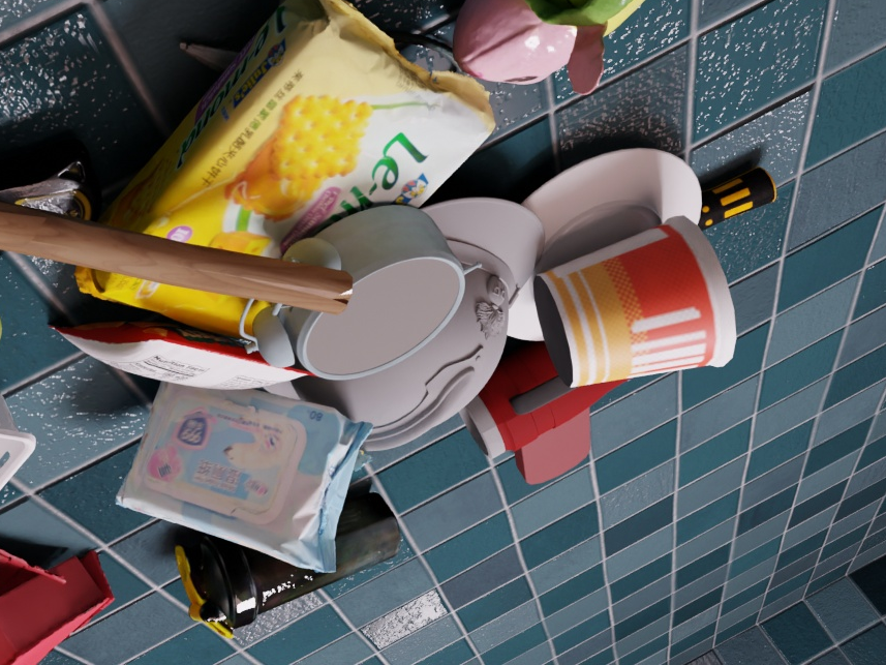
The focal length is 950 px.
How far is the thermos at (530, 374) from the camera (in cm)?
90.1
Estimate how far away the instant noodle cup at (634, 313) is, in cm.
75.9
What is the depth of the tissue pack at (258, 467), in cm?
70.1
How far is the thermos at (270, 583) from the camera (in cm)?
95.6
